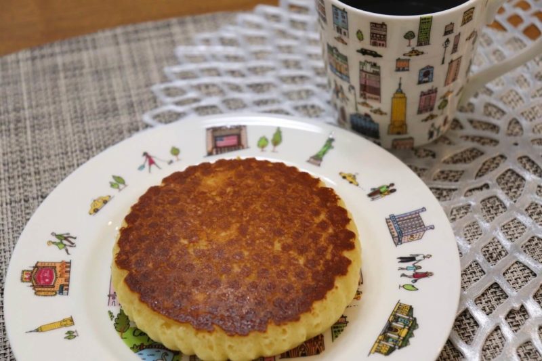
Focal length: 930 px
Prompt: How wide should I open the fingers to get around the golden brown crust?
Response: 10.3cm

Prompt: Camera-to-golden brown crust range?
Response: 39.5cm

